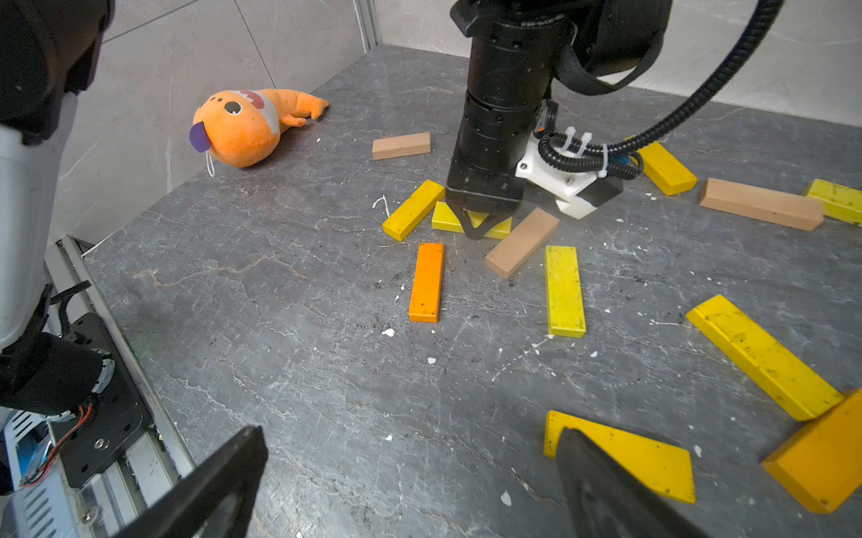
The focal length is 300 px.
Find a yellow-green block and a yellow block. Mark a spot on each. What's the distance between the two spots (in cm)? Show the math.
Yellow-green block: pixel (399, 225), depth ≈ 36.7 cm
Yellow block: pixel (743, 331), depth ≈ 24.5 cm
Gap across the image ≈ 30.3 cm
Depth gap = 36.7 - 24.5 = 12.2 cm
Distance = √(gap across the image² + depth gap²) = √(30.3² + 12.2²) = 32.7 cm
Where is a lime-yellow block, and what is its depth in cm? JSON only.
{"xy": [444, 221], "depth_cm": 34.8}
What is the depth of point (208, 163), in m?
0.462
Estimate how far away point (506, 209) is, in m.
0.258
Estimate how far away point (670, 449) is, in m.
0.213
